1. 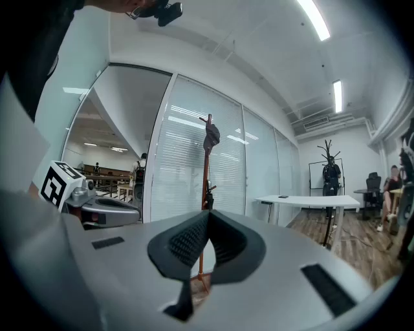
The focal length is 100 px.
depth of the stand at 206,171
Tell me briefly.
The camera is 75.1 cm from the stand at 206,171.
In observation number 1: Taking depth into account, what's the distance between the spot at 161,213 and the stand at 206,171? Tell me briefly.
Just about 50.4 cm.
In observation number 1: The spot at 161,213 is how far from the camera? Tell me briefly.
The camera is 69.9 cm from the spot at 161,213.
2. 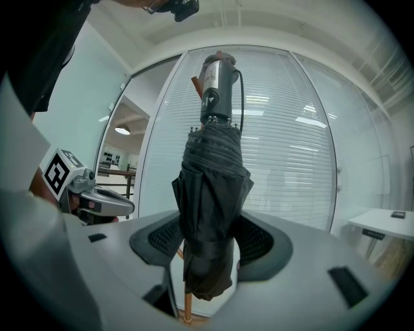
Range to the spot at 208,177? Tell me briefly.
Looks like 7.6 cm.
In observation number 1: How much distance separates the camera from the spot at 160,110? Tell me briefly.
Roughly 79.7 cm from the viewpoint.
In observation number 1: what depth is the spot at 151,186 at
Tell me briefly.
Close to 68.2 cm.
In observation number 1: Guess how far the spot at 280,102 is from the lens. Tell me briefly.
221.9 cm.
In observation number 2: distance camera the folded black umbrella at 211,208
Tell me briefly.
It's 8.0 cm away.
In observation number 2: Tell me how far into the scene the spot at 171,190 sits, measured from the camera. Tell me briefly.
About 45.8 cm.
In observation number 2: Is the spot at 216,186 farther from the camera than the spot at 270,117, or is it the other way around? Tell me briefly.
The spot at 270,117, by depth.
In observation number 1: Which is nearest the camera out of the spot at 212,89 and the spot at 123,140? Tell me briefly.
Looks like the spot at 212,89.
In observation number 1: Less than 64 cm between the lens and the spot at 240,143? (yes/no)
No
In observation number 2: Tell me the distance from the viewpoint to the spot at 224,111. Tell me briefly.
It's 9.6 cm away.
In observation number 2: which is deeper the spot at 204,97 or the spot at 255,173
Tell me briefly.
The spot at 255,173 is deeper.
